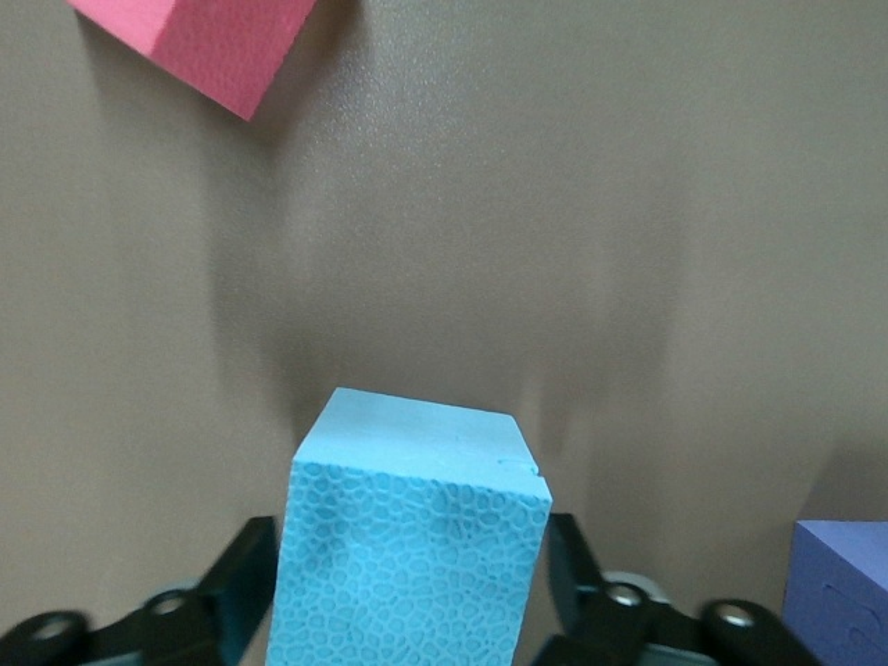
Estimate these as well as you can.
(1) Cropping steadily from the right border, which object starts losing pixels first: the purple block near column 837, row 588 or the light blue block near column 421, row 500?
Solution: the purple block
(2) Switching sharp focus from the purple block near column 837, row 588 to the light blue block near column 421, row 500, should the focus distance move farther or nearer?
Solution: nearer
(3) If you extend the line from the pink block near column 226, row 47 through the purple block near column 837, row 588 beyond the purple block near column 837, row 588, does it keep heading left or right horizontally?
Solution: right
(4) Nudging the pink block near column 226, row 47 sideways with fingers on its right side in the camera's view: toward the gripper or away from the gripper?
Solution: away from the gripper
